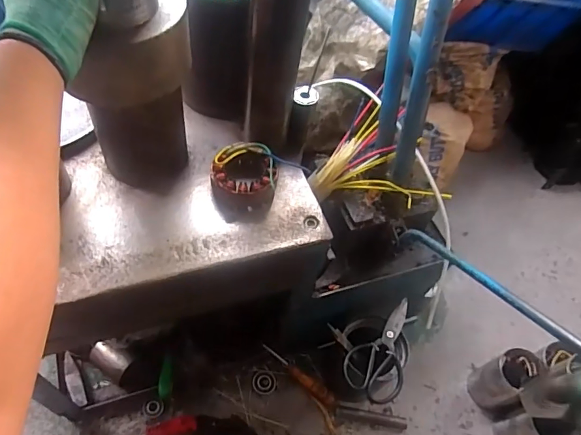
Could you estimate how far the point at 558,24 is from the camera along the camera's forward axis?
1.165m

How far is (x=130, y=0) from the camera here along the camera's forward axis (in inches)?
15.88

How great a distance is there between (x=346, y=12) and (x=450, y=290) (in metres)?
0.634

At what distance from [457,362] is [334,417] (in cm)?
30.7

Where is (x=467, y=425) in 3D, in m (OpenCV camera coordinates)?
(0.351, 0.420, 0.882)

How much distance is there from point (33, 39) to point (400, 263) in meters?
0.641

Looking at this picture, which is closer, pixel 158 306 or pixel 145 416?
pixel 158 306

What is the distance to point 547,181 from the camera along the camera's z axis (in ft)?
4.279

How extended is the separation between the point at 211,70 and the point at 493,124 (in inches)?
38.48

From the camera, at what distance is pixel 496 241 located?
1191 mm

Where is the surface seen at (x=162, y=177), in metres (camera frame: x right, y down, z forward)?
(-0.173, -0.052, 0.570)

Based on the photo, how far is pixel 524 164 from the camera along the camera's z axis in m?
1.345

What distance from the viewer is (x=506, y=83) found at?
4.346 ft

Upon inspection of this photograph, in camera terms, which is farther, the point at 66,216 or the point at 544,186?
the point at 544,186

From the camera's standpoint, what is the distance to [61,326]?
584 millimetres

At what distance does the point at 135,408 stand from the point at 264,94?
2.056ft

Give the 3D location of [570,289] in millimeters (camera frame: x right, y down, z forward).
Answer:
(669, 178, 1104)

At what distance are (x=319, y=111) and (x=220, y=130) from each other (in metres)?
0.201

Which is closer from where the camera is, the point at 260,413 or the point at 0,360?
the point at 0,360

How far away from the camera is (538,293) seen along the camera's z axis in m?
1.091

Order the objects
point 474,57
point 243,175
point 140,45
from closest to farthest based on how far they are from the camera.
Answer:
point 140,45, point 243,175, point 474,57

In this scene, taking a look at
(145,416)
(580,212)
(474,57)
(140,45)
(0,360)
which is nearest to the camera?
(0,360)

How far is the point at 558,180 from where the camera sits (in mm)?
1299
